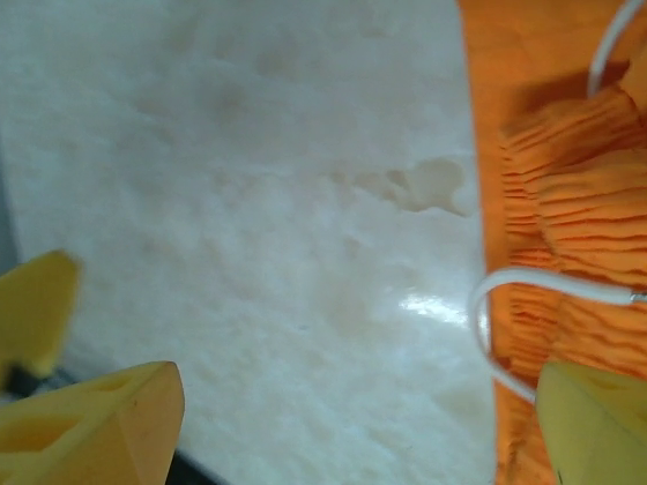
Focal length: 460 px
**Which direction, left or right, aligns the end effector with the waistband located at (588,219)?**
right

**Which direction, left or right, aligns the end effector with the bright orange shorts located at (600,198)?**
right

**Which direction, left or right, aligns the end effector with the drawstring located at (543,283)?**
right

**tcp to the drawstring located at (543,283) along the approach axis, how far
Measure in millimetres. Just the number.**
64

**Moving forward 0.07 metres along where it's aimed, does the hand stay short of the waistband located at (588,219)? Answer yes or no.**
No

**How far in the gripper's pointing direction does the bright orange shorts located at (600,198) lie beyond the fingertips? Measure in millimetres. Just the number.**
51

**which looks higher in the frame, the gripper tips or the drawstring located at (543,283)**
The drawstring located at (543,283)

